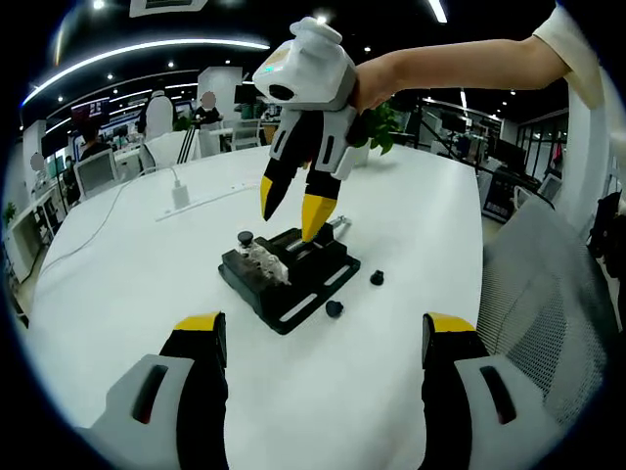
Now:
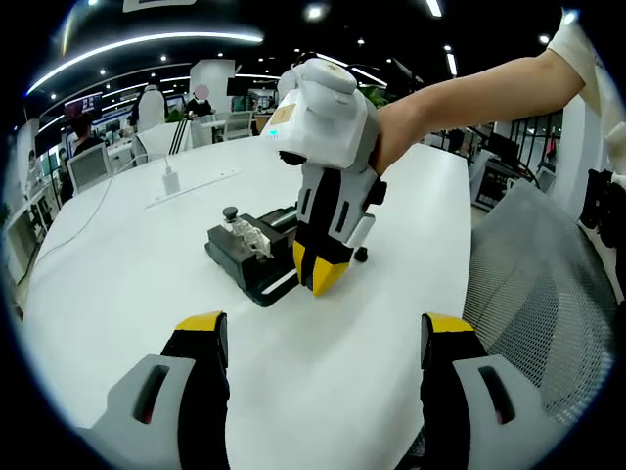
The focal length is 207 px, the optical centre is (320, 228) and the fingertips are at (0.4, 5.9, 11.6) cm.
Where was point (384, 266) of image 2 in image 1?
[395, 281]
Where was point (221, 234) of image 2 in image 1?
[236, 260]
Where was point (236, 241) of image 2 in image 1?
[252, 268]
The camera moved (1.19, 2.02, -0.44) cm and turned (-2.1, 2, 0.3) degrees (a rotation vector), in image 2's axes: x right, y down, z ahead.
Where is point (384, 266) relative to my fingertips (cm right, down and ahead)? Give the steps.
In image 1: (395, 281)
Lens distortion: too large to triangulate
Depth by eye ≈ 25.5 cm
Right of the camera ≈ 8.3 cm
Down from the camera ≈ 4.9 cm
Offset = (right, down, depth) - fingertips = (8.3, 4.9, 25.5) - (0.4, 5.9, 11.6) = (7.9, -1.0, 13.9) cm
Would the fingertips close on that exact spot? no
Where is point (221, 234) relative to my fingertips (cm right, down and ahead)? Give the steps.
In image 1: (236, 260)
Lens distortion: too large to triangulate
Depth by eye ≈ 21.5 cm
Right of the camera ≈ -11.2 cm
Down from the camera ≈ 0.7 cm
Offset = (right, down, depth) - fingertips = (-11.2, 0.7, 21.5) - (0.4, 5.9, 11.6) = (-11.6, -5.2, 9.9) cm
Would the fingertips close on that exact spot? no
